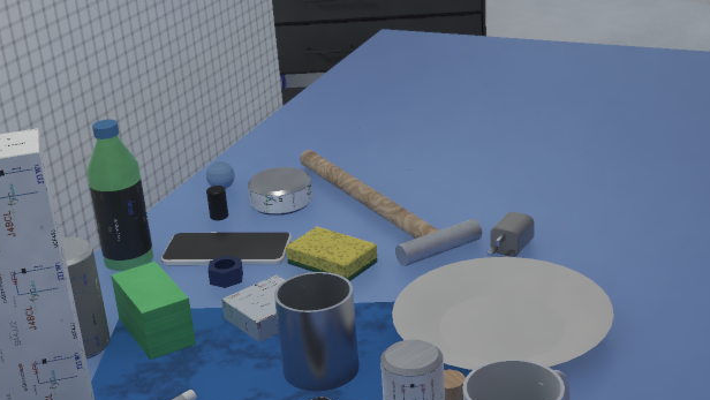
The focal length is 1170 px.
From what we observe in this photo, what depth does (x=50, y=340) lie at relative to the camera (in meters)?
1.085

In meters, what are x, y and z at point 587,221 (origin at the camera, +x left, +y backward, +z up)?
(-0.292, -1.468, -0.028)

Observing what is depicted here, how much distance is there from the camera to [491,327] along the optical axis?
1.253 metres

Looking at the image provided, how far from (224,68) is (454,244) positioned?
2.988 ft

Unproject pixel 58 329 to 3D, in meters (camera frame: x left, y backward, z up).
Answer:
(0.276, -1.082, -0.120)

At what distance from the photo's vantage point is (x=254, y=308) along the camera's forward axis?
4.201 ft

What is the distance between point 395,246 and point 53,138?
24.29 inches

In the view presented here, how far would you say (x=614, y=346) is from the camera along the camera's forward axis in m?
1.214

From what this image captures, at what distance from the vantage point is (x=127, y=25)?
1.899 meters

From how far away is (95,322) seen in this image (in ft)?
4.094

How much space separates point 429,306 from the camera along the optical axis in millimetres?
1290

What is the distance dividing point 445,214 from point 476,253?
11.2 centimetres

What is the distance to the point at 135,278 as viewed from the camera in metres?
1.293

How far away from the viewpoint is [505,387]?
1018 mm

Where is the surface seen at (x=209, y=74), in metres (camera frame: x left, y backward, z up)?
(0.268, -2.147, 0.231)

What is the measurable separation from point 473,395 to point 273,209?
0.597 m
